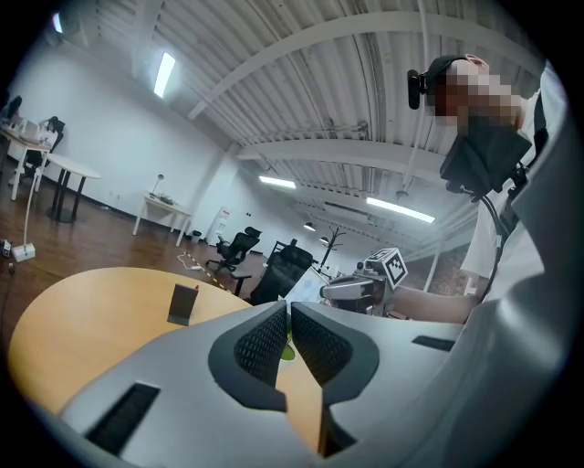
the spot at (398, 165) z-depth: 4.9 ft.
more distant of the spot at (386, 202) / the spot at (283, 168): The spot at (283, 168).
d_depth(the spot at (212, 271), the spot at (398, 268)): 6.9 ft.
